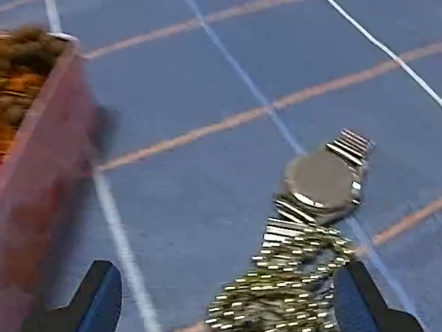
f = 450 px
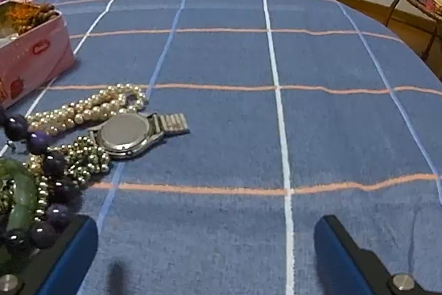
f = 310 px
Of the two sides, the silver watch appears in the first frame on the right.
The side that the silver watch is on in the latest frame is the left.
